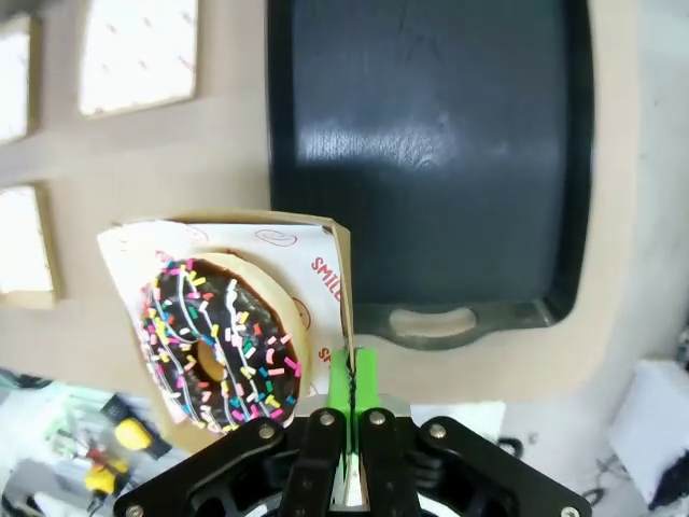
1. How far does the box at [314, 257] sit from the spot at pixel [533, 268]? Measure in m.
Approximately 0.289 m.
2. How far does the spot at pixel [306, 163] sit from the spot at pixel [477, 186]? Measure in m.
Approximately 0.152 m.
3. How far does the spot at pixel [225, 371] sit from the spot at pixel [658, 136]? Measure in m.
Approximately 1.630 m.
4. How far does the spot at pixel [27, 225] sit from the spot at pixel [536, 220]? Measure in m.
Approximately 0.567 m.
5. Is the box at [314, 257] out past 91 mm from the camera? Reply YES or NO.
YES.
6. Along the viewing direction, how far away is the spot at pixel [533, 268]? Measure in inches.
Approximately 14.0 in.
